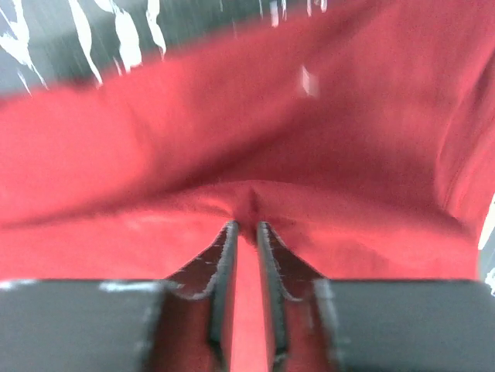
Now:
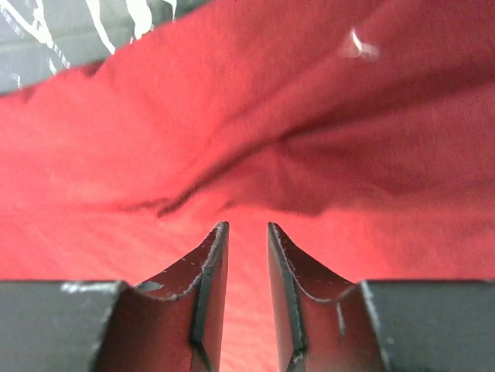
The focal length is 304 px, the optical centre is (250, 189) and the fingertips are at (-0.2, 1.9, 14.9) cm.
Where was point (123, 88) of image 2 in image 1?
[115, 108]
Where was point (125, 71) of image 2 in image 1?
[117, 94]
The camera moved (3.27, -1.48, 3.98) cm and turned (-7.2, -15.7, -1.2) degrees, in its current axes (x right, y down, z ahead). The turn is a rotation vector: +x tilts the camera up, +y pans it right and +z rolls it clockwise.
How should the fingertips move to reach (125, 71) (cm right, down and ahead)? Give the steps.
Same point in image 1: (117, 94)
Lens distortion: small
With the camera's turn undone = (117, 94) rotated by (7.2, 15.7, 1.2) degrees = (206, 57)
Parallax in x = 206 - 125 = 81 px
Pixels from centre = 206 - 250 = -44 px
Depth = (focal length * move right - pixels from centre * move ahead) / parallax = (304 * 3.27 - (-44) * 3.98) / 81 = (994.08 - (-175.12)) / 81 = 1169.2 / 81 = 14.4 cm
Right of the camera = (x - centre x) * depth / focal length = (125 - 250) * 14.4 / 304 = -5.9 cm
Down from the camera = (y - centre y) * depth / focal length = (71 - 189) * 14.4 / 304 = -5.6 cm
From the fingertips = (right, down, depth) - fingertips = (-5.9, -5.6, 14.4) - (-0.2, 1.9, 14.9) = (-5.7, -7.5, -0.5) cm
If I closed now, would that point be between the fingertips? no
